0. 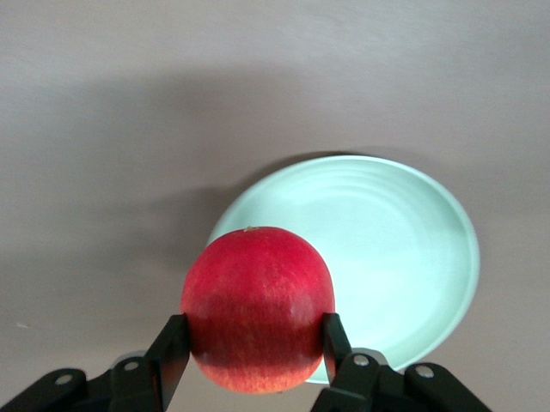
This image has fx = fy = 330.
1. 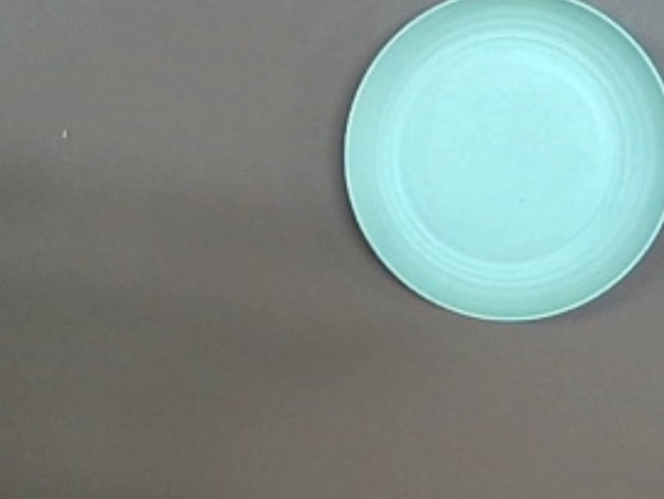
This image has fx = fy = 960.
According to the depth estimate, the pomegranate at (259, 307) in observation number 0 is 5.1 inches from the camera.
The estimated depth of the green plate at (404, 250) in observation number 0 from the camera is 11.2 inches.
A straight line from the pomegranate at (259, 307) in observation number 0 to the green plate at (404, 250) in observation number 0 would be 7.6 inches long.
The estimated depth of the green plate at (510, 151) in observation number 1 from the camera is 25.3 inches.
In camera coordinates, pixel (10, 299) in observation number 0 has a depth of 12.4 inches.
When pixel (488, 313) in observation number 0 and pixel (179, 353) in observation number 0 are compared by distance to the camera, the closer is pixel (179, 353) in observation number 0.
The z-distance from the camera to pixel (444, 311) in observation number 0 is 11.5 inches.
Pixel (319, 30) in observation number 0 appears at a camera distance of 9.0 inches.
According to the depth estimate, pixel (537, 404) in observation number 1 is 26.6 inches from the camera.
